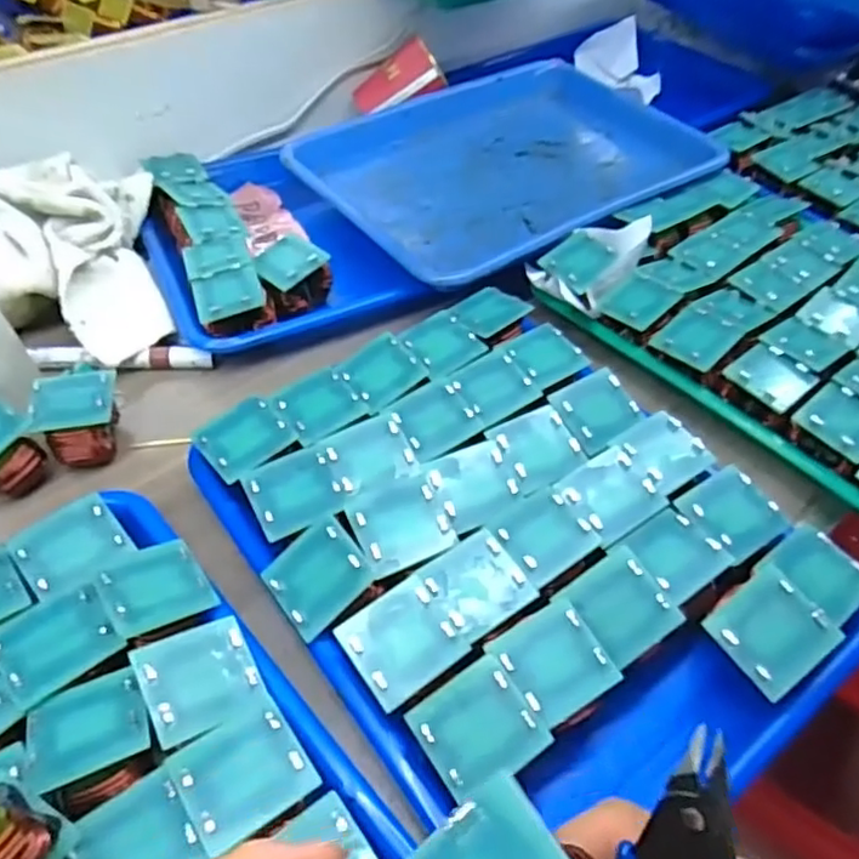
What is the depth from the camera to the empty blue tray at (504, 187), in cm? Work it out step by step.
Edge pixels: (281, 154), (726, 162)
Actual size parallel to the image plane ≈ 40.1 cm
Size in pixels = √((726 − 281)² + (162 − 154)²) = 445 px
Focal length ≈ 700 px
Depth = focal length × actual size / size in pixels = 700 × 40.1 / 445 = 63.1 cm
